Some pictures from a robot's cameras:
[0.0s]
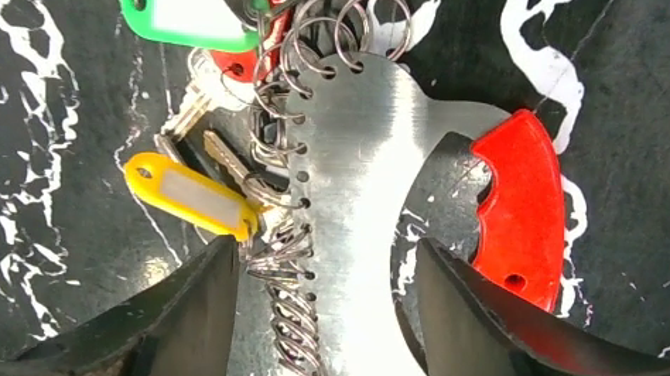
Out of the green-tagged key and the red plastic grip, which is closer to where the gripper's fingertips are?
red plastic grip
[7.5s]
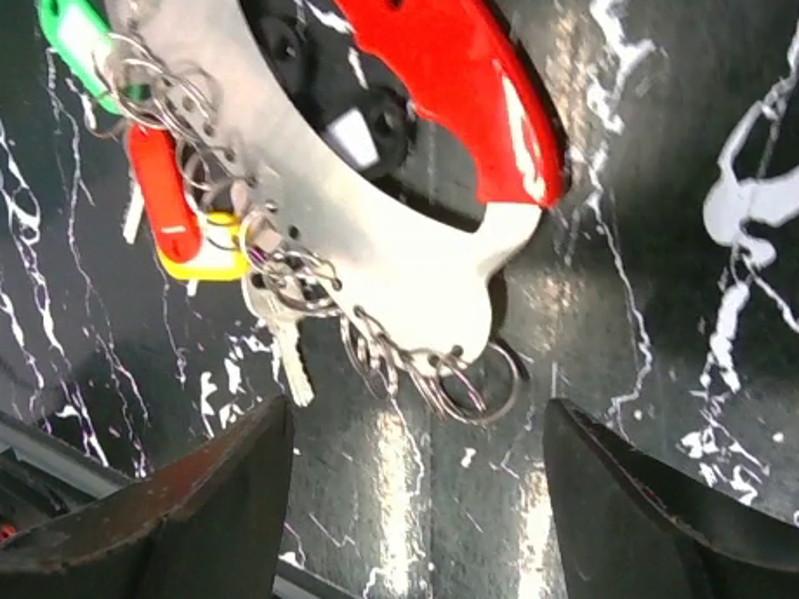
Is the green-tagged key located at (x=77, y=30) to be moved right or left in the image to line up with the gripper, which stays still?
right
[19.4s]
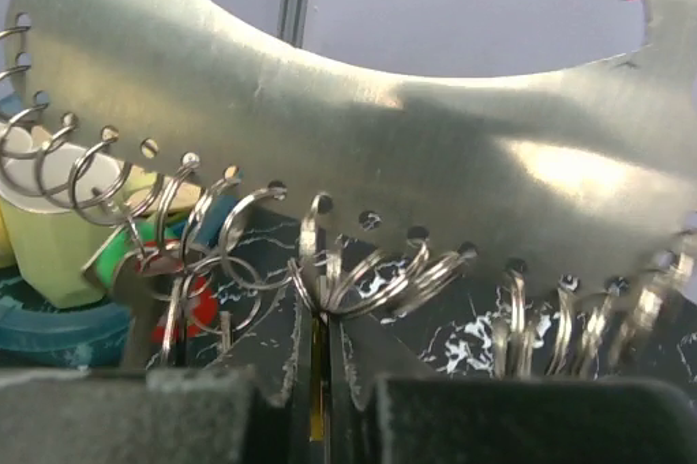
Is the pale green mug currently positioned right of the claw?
no
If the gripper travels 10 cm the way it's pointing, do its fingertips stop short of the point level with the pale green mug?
yes
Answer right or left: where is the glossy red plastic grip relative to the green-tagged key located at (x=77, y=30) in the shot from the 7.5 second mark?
right
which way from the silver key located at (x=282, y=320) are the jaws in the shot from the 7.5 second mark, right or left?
right
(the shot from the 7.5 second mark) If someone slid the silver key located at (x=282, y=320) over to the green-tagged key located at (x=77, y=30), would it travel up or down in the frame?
up
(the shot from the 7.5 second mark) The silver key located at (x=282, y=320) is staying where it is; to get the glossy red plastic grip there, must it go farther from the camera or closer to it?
farther
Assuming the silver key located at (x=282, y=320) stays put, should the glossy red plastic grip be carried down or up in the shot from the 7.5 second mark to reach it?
down
